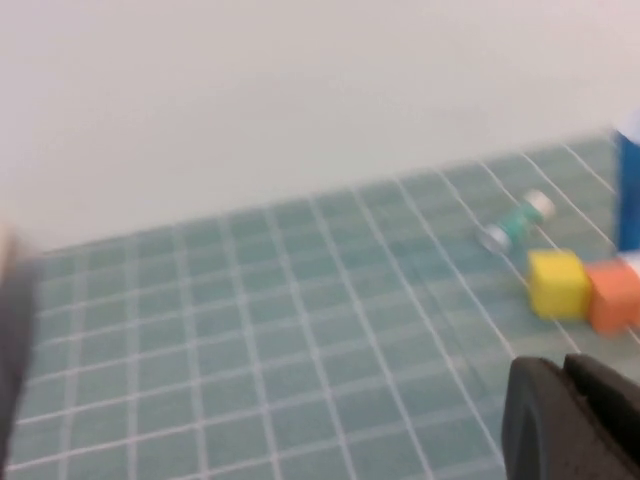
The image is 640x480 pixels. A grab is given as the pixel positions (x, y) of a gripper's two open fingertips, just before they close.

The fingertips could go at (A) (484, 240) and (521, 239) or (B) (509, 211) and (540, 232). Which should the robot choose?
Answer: B

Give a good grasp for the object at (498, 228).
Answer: [[499, 216], [539, 239]]

